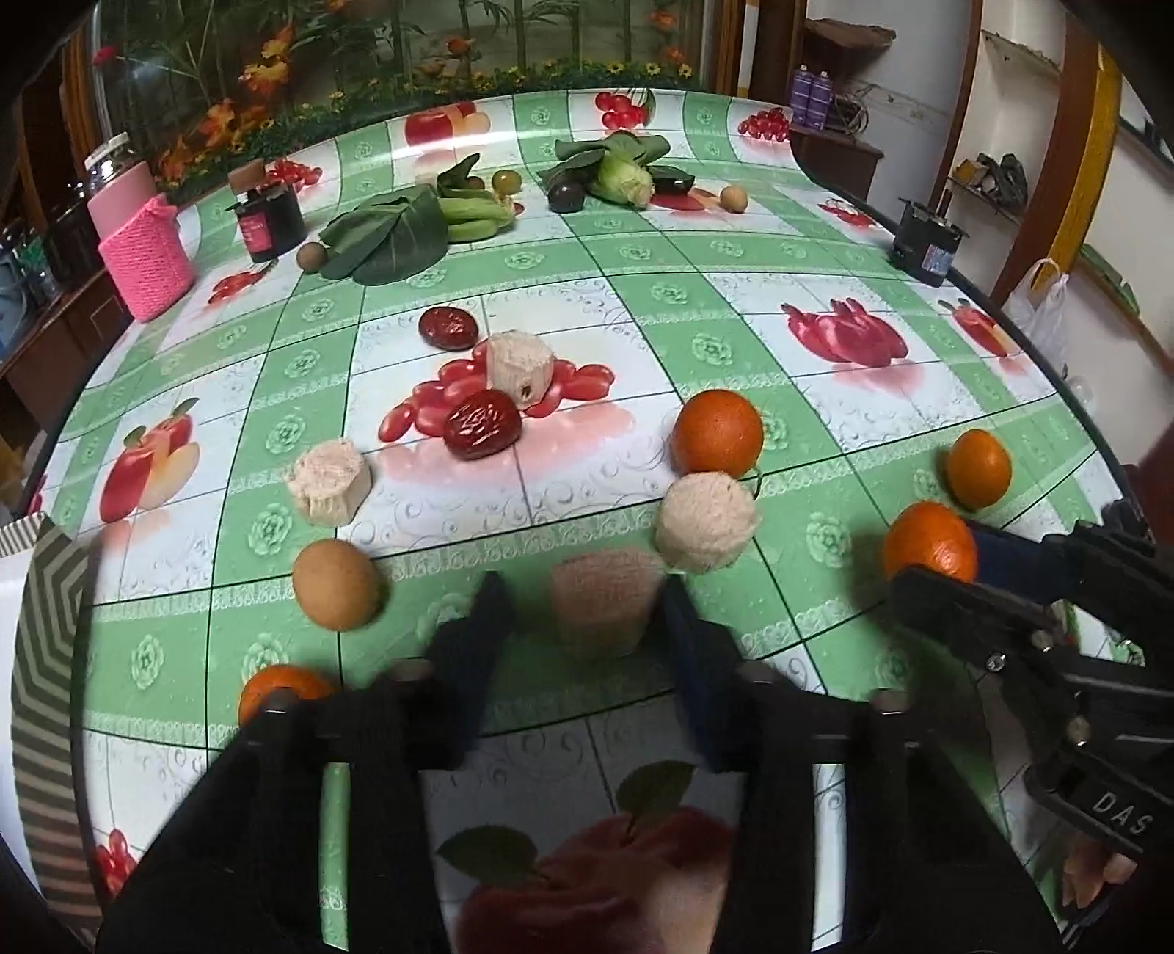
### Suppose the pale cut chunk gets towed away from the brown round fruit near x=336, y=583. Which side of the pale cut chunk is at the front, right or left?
right

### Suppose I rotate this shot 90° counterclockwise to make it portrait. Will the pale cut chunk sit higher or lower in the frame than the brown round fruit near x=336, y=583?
higher

